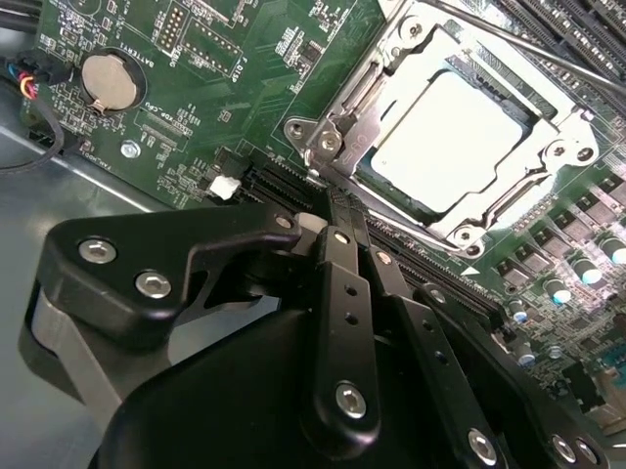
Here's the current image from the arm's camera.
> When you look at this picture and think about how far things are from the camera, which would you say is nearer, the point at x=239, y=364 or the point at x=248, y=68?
point at x=239, y=364
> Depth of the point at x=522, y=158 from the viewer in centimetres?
14
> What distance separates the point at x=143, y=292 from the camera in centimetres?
7
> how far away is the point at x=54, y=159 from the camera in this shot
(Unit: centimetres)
16
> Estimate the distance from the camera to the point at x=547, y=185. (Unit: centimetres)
15
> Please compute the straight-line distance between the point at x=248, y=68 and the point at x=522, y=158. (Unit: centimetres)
10
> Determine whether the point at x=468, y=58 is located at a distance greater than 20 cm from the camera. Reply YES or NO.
NO.
